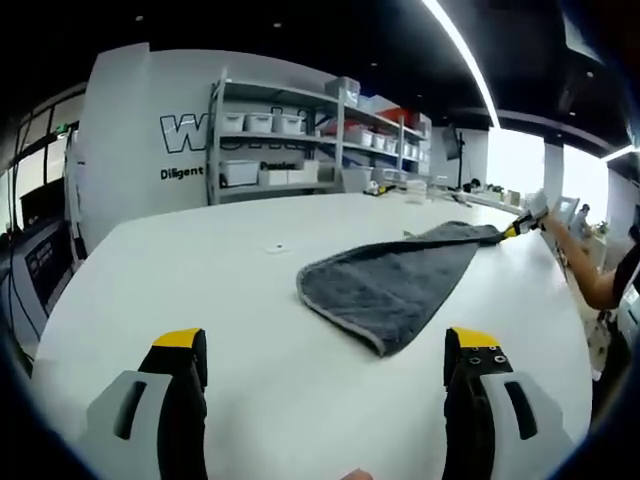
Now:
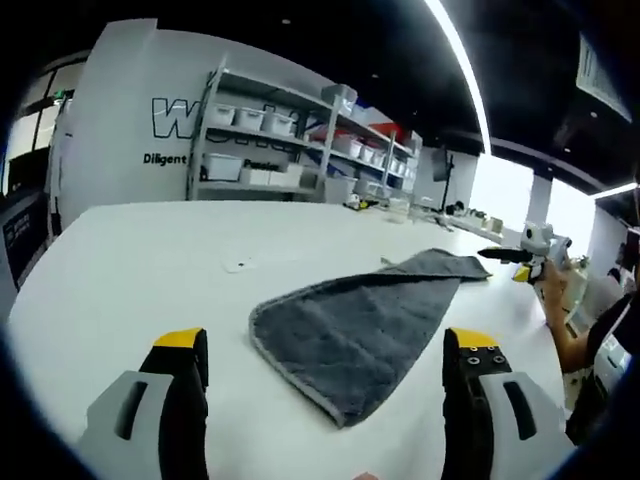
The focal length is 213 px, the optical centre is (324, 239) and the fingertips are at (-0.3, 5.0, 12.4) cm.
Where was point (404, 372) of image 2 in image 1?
[432, 312]
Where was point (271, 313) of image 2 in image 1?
[314, 274]
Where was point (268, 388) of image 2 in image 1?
[318, 330]
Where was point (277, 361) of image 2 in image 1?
[323, 309]
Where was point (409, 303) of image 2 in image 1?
[432, 263]
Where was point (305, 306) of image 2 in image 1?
[342, 268]
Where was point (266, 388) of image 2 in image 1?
[315, 332]
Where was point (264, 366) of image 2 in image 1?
[312, 315]
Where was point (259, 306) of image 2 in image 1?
[304, 269]
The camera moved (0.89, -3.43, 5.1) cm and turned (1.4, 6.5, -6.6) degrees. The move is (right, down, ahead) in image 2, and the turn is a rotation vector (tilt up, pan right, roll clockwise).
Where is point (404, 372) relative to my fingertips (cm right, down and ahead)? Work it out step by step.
Same point in image 1: (432, 312)
Lens distortion: too large to triangulate
Estimated depth ≈ 17.8 cm
Right of the camera ≈ 8.3 cm
Down from the camera ≈ 13.8 cm
From the fingertips = (right, down, depth) − fingertips = (8.3, 13.8, 17.8) − (-0.3, 5.0, 12.4) = (8.6, 8.8, 5.4) cm
Would the fingertips close on that exact spot? no
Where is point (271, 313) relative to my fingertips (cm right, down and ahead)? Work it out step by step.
Same point in image 1: (314, 274)
Lens distortion: too large to triangulate
Estimated depth ≈ 23.1 cm
Right of the camera ≈ -6.1 cm
Down from the camera ≈ 8.6 cm
From the fingertips = (right, down, depth) − fingertips = (-6.1, 8.6, 23.1) − (-0.3, 5.0, 12.4) = (-5.8, 3.6, 10.7) cm
Would the fingertips close on that exact spot? no
